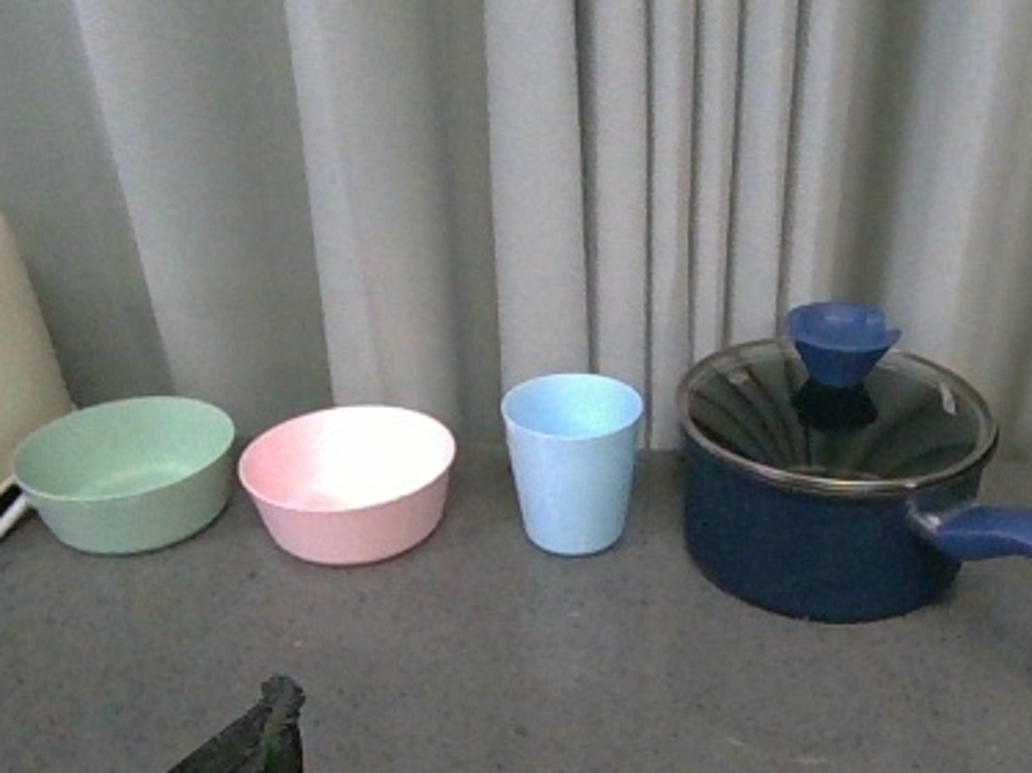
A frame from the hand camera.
I'm curious how wide the deep pink bowl seen at (345, 480) is. Answer in cm.
11.2cm
Ignore everything else; how wide is the light blue cup, in cm?
Maybe 6.4cm.
Teleop here, how wide is the green bowl seen at (169, 444) so I can set the jaws, in cm?
About 11.5cm, judging by the image.
What's the overall length of the light blue cup, in cm?
That's around 10.5cm.
So how far away from us is the green bowl seen at (169, 444) in this picture, in cm?
The green bowl seen at (169, 444) sits about 67.0cm away.
how far away is the deep pink bowl seen at (345, 480) from the green bowl seen at (169, 444)
Answer in cm.
Estimated: 11.7cm.
depth of the deep pink bowl seen at (345, 480)
Answer in cm.
Maybe 65.2cm.
